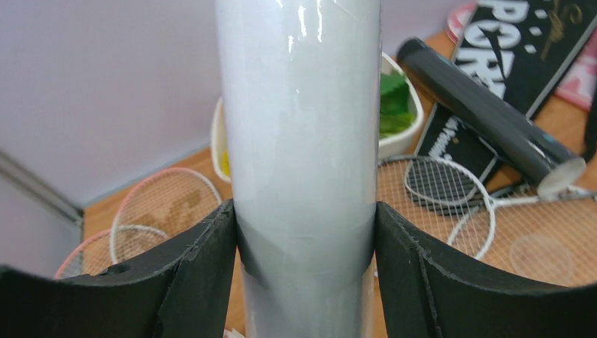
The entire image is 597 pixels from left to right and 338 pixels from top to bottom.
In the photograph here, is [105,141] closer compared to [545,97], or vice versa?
[545,97]

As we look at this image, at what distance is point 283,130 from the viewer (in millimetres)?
102

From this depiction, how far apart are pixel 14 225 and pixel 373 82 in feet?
2.246

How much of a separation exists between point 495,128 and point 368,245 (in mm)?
440

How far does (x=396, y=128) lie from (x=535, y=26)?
42.2 centimetres

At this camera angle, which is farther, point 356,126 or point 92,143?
point 92,143

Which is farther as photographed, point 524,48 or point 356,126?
point 524,48

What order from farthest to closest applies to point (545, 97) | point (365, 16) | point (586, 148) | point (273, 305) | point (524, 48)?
1. point (524, 48)
2. point (545, 97)
3. point (586, 148)
4. point (273, 305)
5. point (365, 16)

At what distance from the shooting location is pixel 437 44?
0.745 meters

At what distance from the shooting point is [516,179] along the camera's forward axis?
0.465 m

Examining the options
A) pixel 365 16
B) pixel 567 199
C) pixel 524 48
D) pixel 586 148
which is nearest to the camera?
pixel 365 16

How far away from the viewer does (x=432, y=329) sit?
76mm

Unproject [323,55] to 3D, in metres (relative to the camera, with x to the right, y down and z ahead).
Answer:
(0.007, -0.033, 0.095)

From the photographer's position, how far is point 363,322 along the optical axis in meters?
0.138

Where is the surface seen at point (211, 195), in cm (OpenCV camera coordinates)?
(-15.8, 4.8, 59.9)

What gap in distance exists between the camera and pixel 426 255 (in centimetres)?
8.5

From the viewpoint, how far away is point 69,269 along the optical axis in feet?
1.906

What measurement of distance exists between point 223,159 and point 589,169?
1.826ft

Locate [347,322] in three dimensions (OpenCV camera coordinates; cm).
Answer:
(2.0, 6.2, 13.0)

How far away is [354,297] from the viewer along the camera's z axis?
12.9cm

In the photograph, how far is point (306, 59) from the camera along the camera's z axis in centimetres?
9.5

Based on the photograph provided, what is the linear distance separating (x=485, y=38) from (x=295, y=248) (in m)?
0.743

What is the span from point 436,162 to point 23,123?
0.692 meters
